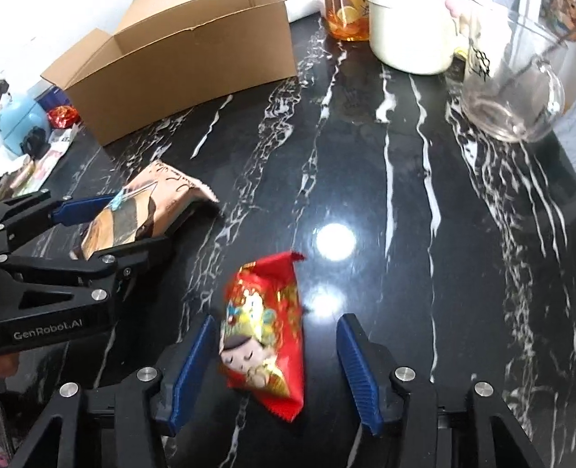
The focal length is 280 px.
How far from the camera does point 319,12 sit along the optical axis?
0.41 metres

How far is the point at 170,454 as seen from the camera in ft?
0.33

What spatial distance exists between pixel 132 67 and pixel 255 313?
0.24 m

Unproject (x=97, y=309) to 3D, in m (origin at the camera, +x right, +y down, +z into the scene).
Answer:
(-0.080, 0.031, 0.095)

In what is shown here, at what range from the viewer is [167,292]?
15.2cm

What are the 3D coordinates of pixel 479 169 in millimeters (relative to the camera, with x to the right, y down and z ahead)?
(142, -49, 169)

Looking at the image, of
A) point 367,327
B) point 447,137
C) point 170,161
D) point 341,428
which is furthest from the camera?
point 170,161

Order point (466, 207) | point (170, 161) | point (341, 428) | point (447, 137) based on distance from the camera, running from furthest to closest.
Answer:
point (170, 161)
point (447, 137)
point (466, 207)
point (341, 428)

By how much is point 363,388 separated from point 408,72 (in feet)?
0.97

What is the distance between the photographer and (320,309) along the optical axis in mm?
136

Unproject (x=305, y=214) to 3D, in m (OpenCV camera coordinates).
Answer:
(0.011, -0.011, 0.167)

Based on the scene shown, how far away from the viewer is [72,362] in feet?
0.43

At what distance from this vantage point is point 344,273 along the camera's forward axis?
0.14 meters

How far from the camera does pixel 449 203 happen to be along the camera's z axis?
0.518 ft

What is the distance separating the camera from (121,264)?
0.13 m

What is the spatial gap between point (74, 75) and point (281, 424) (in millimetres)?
371

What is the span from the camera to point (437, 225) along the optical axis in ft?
0.49

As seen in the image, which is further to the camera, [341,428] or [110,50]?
[110,50]

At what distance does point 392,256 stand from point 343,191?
0.173ft

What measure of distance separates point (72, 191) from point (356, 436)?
1.035 ft

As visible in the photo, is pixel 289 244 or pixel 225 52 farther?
pixel 225 52

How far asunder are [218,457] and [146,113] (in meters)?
0.30
